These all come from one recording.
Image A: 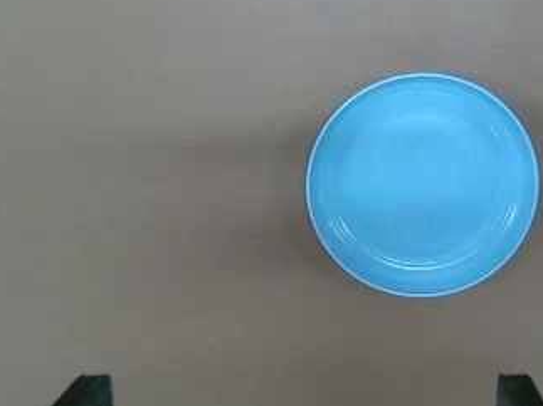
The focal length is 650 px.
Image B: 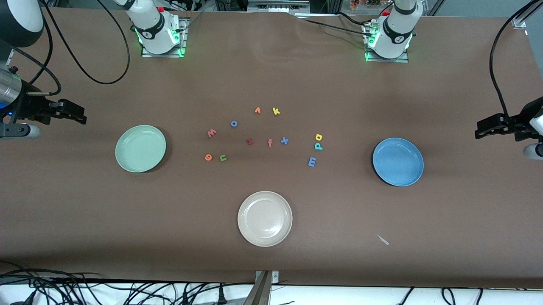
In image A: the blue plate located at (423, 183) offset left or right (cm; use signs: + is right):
+7.5
